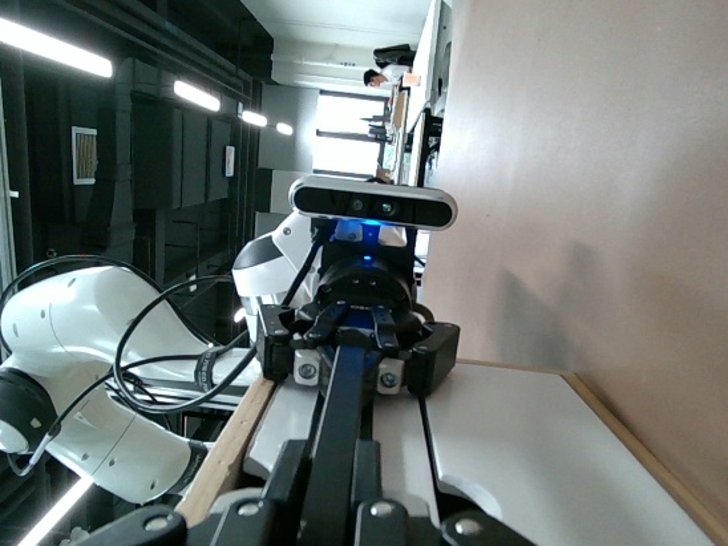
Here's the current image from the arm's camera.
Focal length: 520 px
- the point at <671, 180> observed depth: 27.0 cm
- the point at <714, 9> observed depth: 25.1 cm
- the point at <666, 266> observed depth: 26.5 cm
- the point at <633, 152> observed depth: 31.4 cm
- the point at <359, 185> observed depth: 33.1 cm
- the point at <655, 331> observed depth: 26.7 cm
